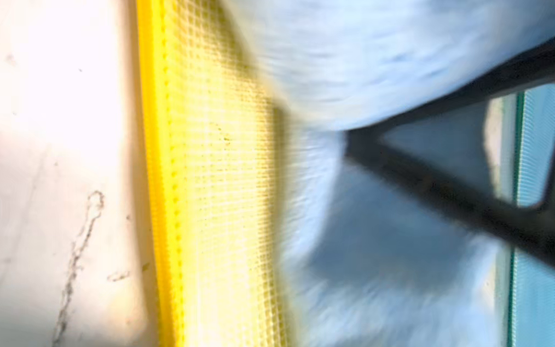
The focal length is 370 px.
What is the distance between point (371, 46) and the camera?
97 mm

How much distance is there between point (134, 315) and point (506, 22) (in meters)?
0.115

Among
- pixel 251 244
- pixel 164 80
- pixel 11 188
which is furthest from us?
pixel 251 244

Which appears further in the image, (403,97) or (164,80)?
(403,97)

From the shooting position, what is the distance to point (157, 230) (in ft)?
0.285

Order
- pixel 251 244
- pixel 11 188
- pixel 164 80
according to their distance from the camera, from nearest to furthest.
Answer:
pixel 11 188 < pixel 164 80 < pixel 251 244

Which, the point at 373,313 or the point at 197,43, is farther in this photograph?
the point at 373,313

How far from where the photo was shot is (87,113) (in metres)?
0.075

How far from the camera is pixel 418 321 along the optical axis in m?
0.118

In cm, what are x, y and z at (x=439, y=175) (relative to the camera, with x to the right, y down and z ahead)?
(4.1, 0.1, 11.5)

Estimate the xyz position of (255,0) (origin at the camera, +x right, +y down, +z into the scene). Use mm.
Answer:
(-6, -37, 87)

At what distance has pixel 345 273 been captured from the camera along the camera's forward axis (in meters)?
0.118

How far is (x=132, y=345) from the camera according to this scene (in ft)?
0.273

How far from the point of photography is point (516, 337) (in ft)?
0.996

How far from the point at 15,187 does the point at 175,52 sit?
0.047 m

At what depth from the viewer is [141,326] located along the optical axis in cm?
8.5

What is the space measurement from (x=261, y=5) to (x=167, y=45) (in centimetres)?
2.3

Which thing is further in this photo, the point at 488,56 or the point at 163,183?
the point at 488,56

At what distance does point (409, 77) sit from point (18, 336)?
10.8cm

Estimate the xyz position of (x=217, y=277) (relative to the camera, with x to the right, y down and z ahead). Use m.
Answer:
(-0.017, 0.026, 0.097)

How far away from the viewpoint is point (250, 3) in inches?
3.46

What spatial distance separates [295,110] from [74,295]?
0.241ft
